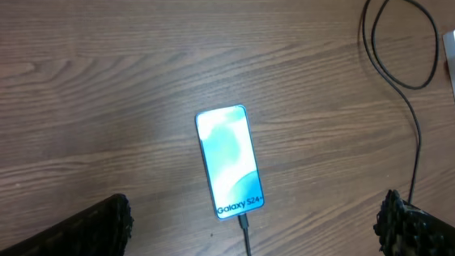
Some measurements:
Operator: how wide is the phone, more than 2 inches?
Robot: yes
Operator: How long is the phone from one end to the other?
Robot: roughly 6.2 inches
Operator: What depth does the camera see the phone at?
Robot: roughly 15.3 inches
